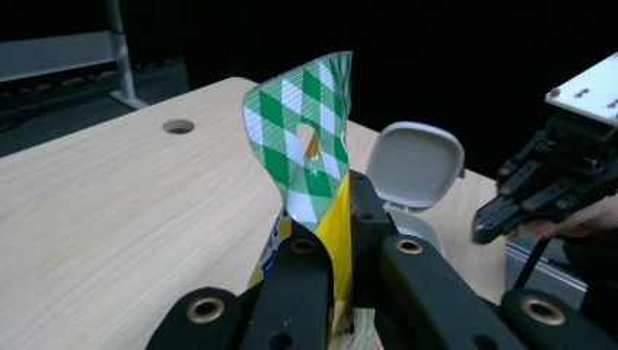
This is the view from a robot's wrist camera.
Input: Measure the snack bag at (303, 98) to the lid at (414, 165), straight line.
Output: Approx. 225 mm.
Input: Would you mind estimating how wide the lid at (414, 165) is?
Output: Approx. 74 mm.
